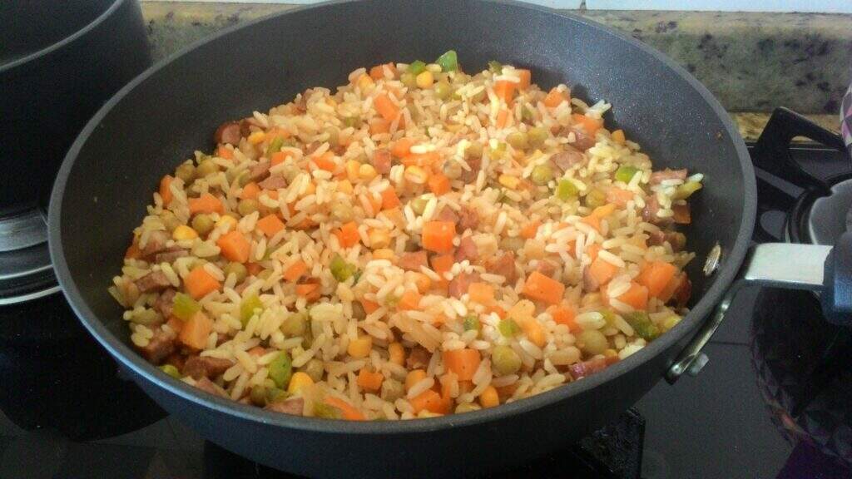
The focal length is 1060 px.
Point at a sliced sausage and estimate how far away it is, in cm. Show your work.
Location: (205, 367)
Edges: (183, 368), (233, 365)
Span in pixels = sqrt((233 - 183)**2 + (368 - 365)**2) = 50 px
Physical span ~ 1.7 cm
Distance from the camera = focal length * physical span / span in pixels = 1060 * 1.7 / 50 = 36.0 cm
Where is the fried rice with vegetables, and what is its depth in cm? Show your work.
Location: (408, 246)
Edges: (114, 280), (689, 216)
Span in pixels = sqrt((689 - 114)**2 + (280 - 216)**2) = 579 px
Physical span ~ 21.7 cm
Distance from the camera = focal length * physical span / span in pixels = 1060 * 21.7 / 579 = 39.7 cm
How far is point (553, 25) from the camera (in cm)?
44.7
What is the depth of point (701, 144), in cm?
39.9
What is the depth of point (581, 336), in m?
0.363
